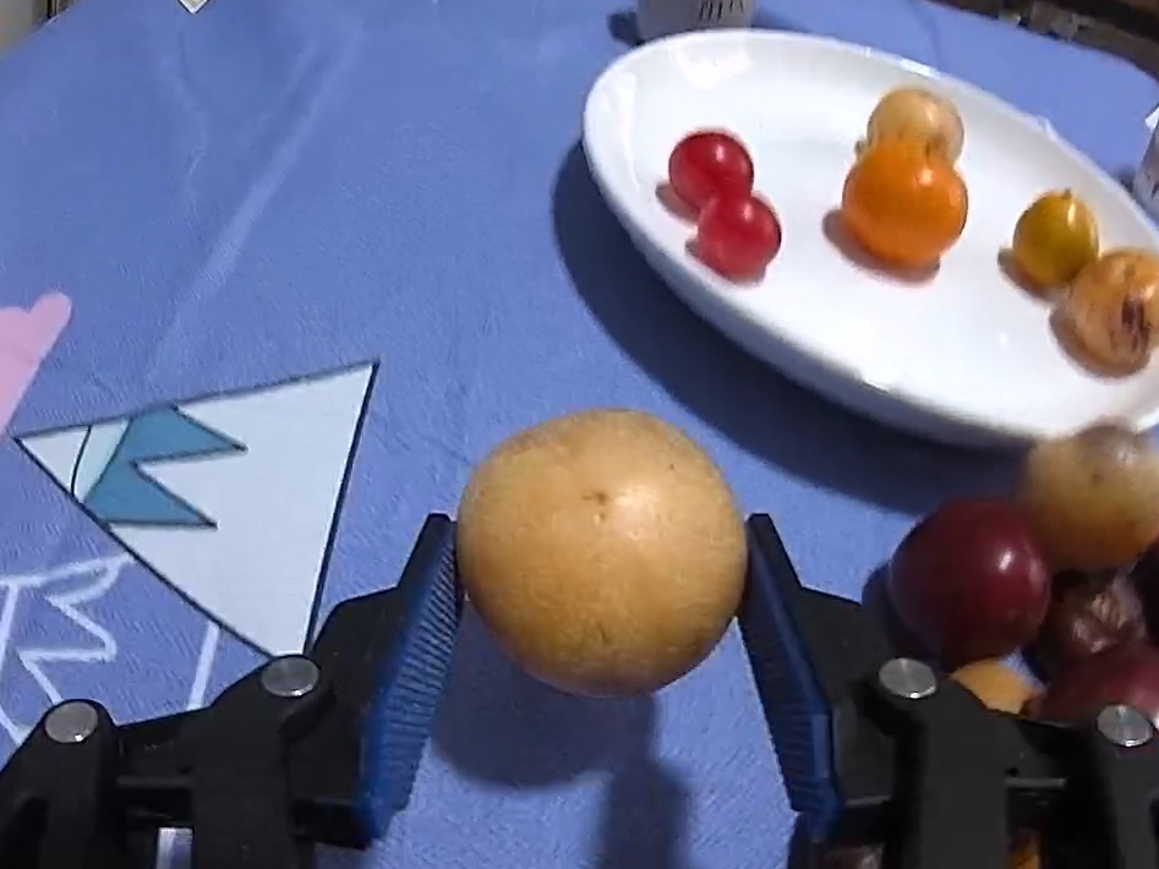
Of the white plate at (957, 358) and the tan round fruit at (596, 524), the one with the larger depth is the white plate.
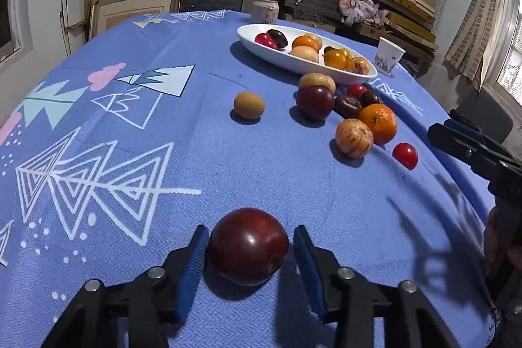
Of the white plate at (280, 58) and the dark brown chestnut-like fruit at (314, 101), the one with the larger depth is the white plate.
